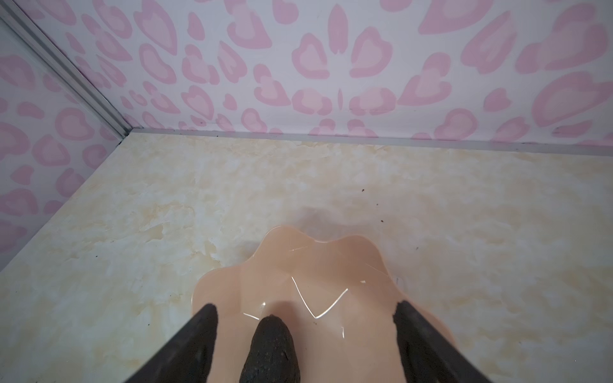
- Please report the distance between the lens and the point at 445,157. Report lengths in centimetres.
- 33.7 centimetres
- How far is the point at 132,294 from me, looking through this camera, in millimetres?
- 305 millimetres
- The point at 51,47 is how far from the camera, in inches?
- 17.3 inches
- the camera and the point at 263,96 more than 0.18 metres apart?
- yes
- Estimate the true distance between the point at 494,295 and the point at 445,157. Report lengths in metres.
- 0.189 metres
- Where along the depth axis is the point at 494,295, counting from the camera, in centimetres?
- 23.0 centimetres
